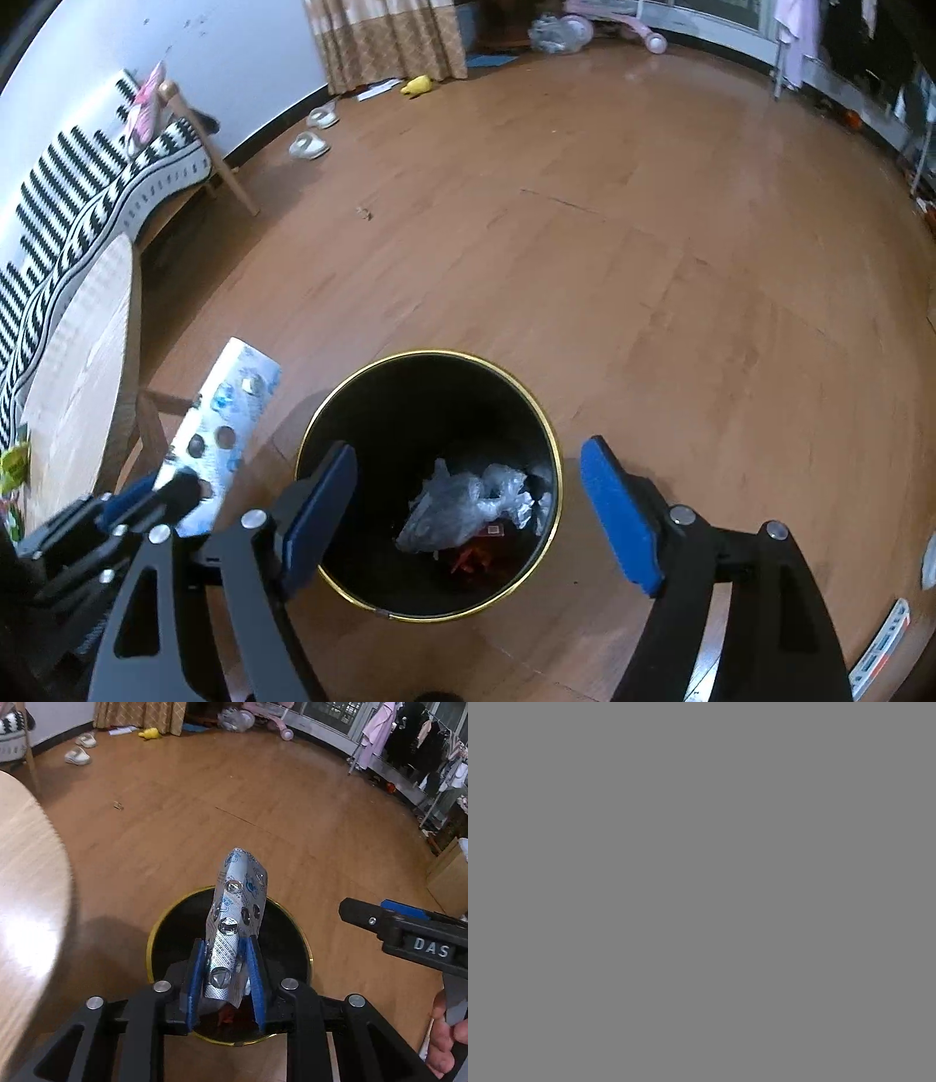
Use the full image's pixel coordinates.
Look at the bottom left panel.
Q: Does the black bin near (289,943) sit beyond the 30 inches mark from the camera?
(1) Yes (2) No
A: (2) No
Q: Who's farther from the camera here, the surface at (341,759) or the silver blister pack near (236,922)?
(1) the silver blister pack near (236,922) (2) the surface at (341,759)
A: (2) the surface at (341,759)
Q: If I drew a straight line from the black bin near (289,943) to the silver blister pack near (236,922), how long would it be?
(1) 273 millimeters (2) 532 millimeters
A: (1) 273 millimeters
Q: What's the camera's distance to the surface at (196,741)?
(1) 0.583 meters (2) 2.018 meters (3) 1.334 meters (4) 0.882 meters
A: (3) 1.334 meters
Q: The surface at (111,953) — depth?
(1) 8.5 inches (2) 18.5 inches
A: (2) 18.5 inches
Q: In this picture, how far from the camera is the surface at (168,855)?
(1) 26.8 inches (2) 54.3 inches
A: (1) 26.8 inches
